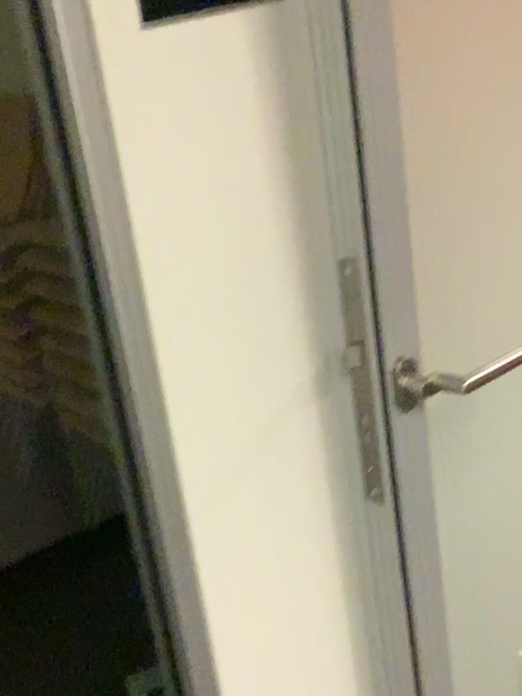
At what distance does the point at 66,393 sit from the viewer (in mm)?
3136

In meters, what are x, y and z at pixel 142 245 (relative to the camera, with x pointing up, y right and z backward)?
(0.12, -0.14, -1.20)

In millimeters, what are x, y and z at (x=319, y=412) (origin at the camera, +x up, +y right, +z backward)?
(-90, 81, -1424)

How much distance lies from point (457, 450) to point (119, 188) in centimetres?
74

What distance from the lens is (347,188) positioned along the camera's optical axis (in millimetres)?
1159

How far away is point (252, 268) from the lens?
130 cm

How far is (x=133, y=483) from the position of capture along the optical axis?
1263mm

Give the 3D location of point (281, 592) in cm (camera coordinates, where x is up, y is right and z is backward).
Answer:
(-35, 3, -144)

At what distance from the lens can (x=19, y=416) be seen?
299cm

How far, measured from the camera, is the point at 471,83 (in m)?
1.48

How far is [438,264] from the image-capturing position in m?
1.51

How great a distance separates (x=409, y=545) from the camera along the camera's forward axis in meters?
1.35

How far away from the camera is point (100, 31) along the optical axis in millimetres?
1112

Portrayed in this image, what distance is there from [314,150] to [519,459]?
0.75m
